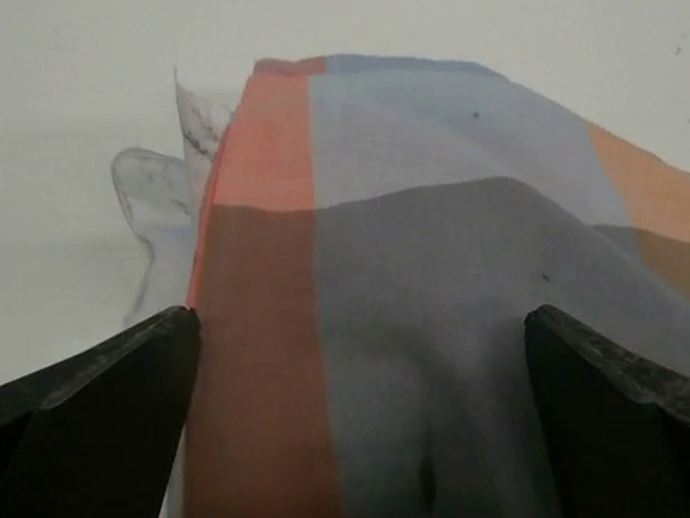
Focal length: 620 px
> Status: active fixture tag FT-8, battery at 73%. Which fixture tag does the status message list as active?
The active fixture tag is FT-8.
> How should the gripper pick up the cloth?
Pinch a fold gently, then lift slowly
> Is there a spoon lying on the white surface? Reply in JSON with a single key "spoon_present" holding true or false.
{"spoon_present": false}
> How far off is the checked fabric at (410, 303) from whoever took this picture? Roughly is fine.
~157 mm
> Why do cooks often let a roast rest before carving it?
Resting helps the meat hold on to its juices when it is cut.
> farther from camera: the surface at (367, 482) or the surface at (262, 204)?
the surface at (262, 204)
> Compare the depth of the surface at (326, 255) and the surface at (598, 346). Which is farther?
the surface at (326, 255)
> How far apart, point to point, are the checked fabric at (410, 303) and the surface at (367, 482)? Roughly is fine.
~44 mm
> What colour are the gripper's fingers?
Black
